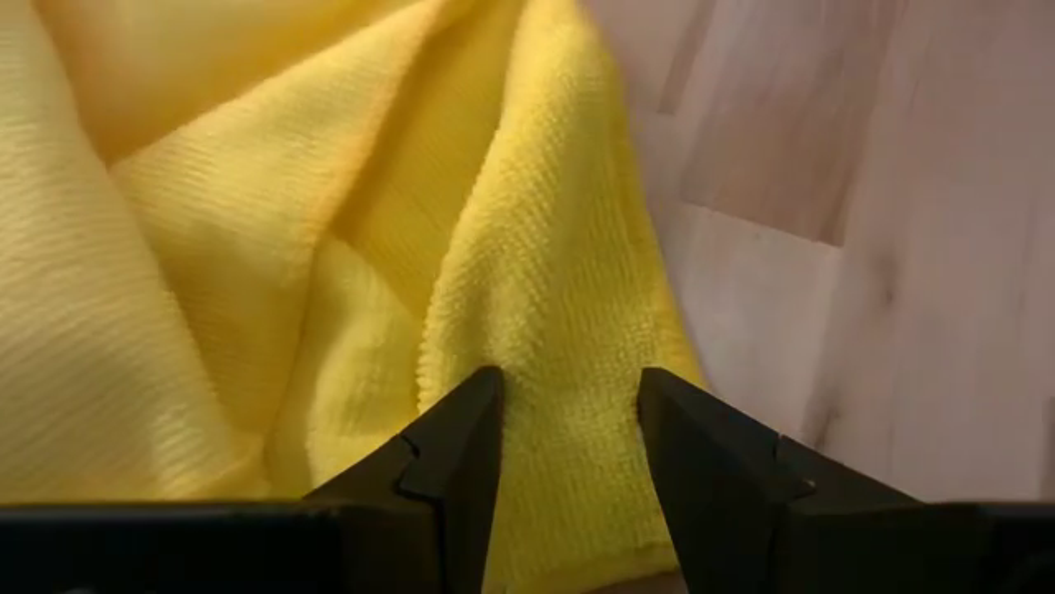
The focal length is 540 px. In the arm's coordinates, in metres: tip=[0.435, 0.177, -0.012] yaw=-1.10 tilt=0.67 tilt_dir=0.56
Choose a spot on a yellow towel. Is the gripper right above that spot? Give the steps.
Yellow towel: pixel (561, 314)
Going straight down, the gripper lands at: (581, 395)
Gap right in the picture ≈ -0.004 m
Gap up in the picture ≈ 0.014 m
Picture right, in the arm's axes = (cos(yaw), sin(yaw)) = (cos(-1.10), sin(-1.10)) = (0.454, -0.891)
Picture up, in the arm's axes = (-sin(yaw), cos(yaw)) = (0.891, 0.454)
Move = gap right · picture right + gap up · picture up = -0.004 · (0.454, -0.891) + 0.014 · (0.891, 0.454) = (0.011, 0.010) m
Goal = tip + move = (0.435, 0.177) + (0.011, 0.010) = (0.446, 0.187) m
Length of the move = √(0.011² + 0.010²) = 0.015 m
Lined up (within 0.02 m)? 0.015 < 0.02, so yes
